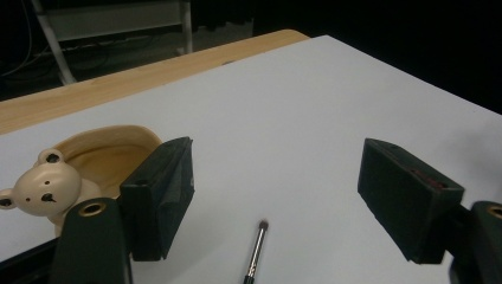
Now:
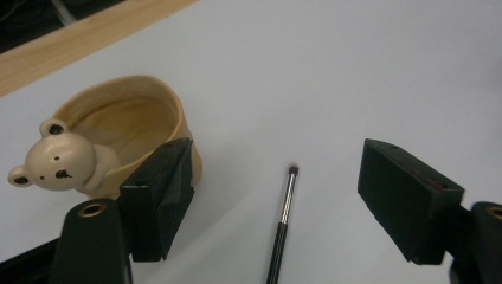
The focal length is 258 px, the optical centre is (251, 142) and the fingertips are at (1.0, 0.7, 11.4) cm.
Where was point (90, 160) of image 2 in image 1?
[76, 189]
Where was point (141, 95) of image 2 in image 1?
[131, 142]
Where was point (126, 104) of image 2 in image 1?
[115, 150]
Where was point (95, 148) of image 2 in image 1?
[82, 181]
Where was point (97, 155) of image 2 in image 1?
[82, 188]
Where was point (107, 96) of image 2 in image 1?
[99, 140]
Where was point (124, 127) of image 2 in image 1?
[109, 171]
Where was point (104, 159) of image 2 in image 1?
[87, 193]
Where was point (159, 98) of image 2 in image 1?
[147, 147]
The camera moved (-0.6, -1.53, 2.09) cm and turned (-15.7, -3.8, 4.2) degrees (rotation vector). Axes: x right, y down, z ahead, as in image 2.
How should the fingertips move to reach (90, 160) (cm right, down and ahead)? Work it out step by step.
Match in image 1: (76, 189)
Lens distortion: small
Without the rotation = (76, 189) rotated by (15.7, 3.8, -4.2) degrees = (104, 129)
Parallax in y = 129 − 160 = -31 px
Pixels from centre = 129 − 142 = -13 px
Depth = (focal length × move down − pixels from centre × move ahead) / parallax = (258 × (-1.53) − (-13) × 2.09) / (-31) = (-394.74 − (-27.17)) / (-31) = -367.57 / (-31) = 11.9 cm
Right of the camera = (x − centre x) × depth / focal length = (90 − 251) × 11.9 / 258 = -7.4 cm
Down from the camera = (y − centre y) × depth / focal length = (160 − 142) × 11.9 / 258 = 0.8 cm
From the fingertips = (right, down, depth) − fingertips = (-7.4, 0.8, 11.9) − (1.0, 0.7, 11.4) = (-8.4, 0.1, 0.5) cm
If I closed now, would that point be between the fingertips? no
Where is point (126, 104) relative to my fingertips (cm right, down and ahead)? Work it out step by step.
Match in image 1: (115, 150)
Lens distortion: small
Without the rotation = (115, 150) rotated by (15.7, 3.8, -4.2) degrees = (132, 88)
Parallax in y = 88 − 104 = -16 px
Pixels from centre = 88 − 142 = -54 px
Depth = (focal length × move down − pixels from centre × move ahead) / parallax = (258 × (-1.53) − (-54) × 2.09) / (-16) = (-394.74 − (-112.86)) / (-16) = -281.88 / (-16) = 17.6 cm
Right of the camera = (x − centre x) × depth / focal length = (126 − 251) × 17.6 / 258 = -8.5 cm
Down from the camera = (y − centre y) × depth / focal length = (104 − 142) × 17.6 / 258 = -2.6 cm
From the fingertips = (right, down, depth) − fingertips = (-8.5, -2.6, 17.6) − (1.0, 0.7, 11.4) = (-9.5, -3.3, 6.2) cm
If I closed now, would that point be between the fingertips? no
